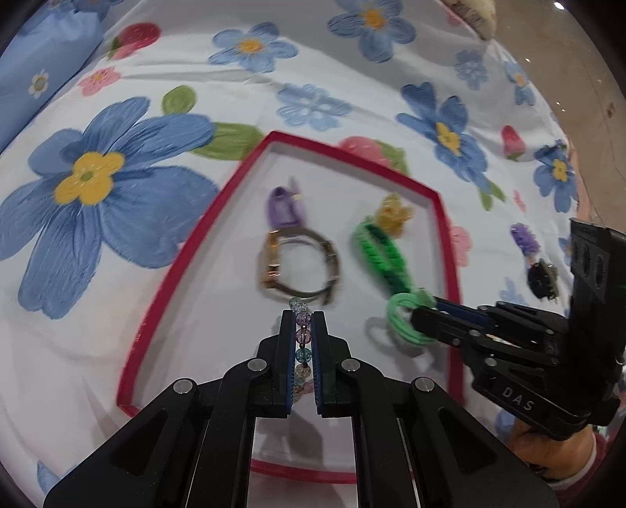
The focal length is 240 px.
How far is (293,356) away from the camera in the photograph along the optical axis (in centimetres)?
8.7

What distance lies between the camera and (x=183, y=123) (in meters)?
0.22

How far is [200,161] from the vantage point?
0.665 ft

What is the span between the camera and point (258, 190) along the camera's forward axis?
21.4 centimetres

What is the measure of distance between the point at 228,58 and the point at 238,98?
10.1 cm

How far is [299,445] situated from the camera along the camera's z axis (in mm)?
116

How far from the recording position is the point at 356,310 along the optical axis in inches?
6.95

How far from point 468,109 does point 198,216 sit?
616 millimetres

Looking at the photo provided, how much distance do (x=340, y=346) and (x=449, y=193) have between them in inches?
12.53

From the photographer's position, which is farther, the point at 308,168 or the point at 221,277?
the point at 308,168

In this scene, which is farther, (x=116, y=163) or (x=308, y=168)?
(x=308, y=168)

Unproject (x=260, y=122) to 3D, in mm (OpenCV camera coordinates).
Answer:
(-52, -169, 266)

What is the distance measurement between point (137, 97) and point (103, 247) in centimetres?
24.0

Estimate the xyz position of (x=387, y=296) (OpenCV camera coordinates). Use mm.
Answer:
(70, 32, 190)

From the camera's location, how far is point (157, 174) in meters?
0.18

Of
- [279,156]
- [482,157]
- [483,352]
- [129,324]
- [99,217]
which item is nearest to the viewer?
[483,352]

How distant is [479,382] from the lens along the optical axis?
0.09 meters

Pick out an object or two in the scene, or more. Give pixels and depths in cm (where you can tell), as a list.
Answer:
- metal band (301, 265)
- shallow red-edged cardboard tray (168, 281): 13.0 cm
- bracelet (301, 344)
